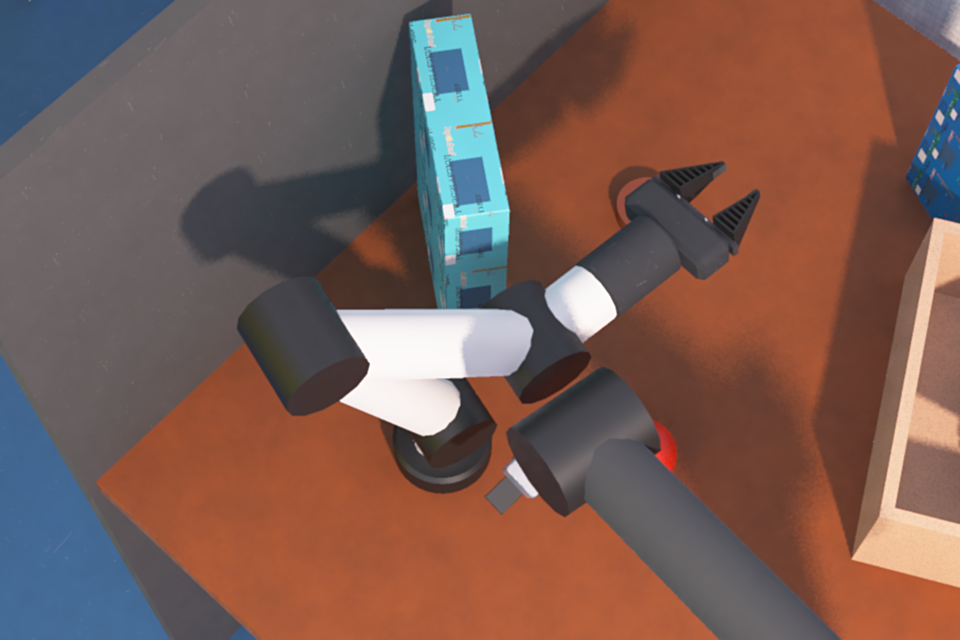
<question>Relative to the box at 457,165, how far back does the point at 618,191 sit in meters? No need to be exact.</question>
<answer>Roughly 0.3 m</answer>
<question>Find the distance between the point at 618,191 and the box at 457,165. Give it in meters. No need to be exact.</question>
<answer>Roughly 0.4 m</answer>
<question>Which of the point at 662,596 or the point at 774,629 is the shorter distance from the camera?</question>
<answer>The point at 774,629</answer>
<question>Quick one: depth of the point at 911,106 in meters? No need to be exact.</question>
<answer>Roughly 1.8 m</answer>
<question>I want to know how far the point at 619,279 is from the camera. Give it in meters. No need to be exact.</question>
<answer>Roughly 1.4 m</answer>
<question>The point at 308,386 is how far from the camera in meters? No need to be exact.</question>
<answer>Roughly 1.3 m</answer>
